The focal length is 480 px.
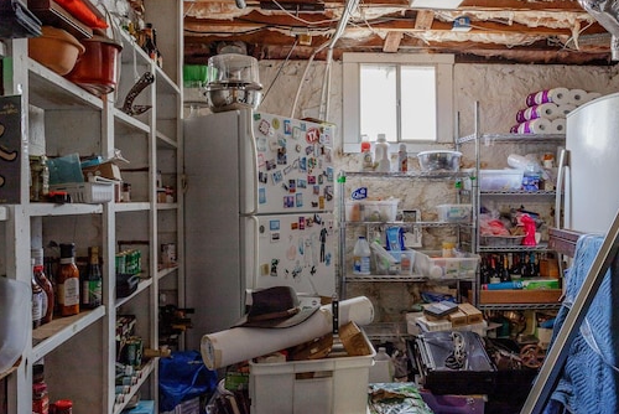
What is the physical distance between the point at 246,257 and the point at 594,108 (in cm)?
195

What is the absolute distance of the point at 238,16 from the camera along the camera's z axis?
3357 millimetres

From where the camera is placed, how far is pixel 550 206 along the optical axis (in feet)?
12.9

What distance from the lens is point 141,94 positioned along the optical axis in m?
2.52

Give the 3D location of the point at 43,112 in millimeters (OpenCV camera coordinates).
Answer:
(-901, -322, 1675)

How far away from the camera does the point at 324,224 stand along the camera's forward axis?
320 centimetres

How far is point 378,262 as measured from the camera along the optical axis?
3658 millimetres

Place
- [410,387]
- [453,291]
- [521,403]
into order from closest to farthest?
[410,387], [521,403], [453,291]

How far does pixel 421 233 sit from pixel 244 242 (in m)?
1.81

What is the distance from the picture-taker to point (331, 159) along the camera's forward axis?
3.21 meters

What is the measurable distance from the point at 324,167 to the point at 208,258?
0.94 meters

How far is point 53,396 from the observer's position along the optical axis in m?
1.69

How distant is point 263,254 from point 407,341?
1.28 metres

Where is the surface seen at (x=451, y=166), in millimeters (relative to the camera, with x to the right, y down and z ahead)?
(1084, -307, 3636)

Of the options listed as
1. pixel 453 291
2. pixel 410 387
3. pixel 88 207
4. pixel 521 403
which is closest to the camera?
pixel 88 207

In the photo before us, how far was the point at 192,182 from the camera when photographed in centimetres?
294

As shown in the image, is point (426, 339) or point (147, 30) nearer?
point (147, 30)

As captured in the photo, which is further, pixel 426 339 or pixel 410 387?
pixel 426 339

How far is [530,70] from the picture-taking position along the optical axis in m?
4.03

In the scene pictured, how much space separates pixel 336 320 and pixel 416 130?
2.58 m

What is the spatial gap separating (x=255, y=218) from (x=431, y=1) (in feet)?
5.19

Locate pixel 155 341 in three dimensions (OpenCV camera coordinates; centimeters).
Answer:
(-76, 66, 241)

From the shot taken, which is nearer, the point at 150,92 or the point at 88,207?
the point at 88,207
